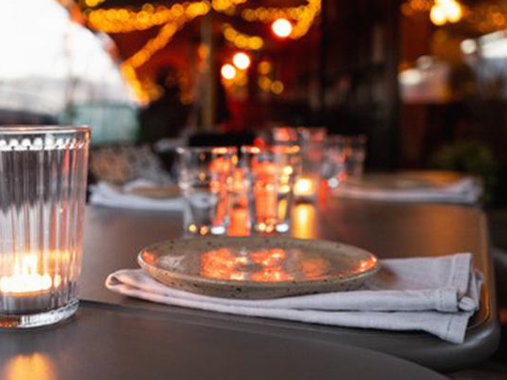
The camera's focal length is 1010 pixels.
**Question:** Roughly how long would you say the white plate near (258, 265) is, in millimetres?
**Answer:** 167 millimetres.

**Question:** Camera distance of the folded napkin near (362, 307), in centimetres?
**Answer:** 60.2 centimetres.

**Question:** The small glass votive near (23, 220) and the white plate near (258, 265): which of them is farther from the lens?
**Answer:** The white plate.

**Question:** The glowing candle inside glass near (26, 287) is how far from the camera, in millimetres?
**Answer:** 587 millimetres.

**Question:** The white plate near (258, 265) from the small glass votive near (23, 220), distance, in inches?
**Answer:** 7.7 inches.

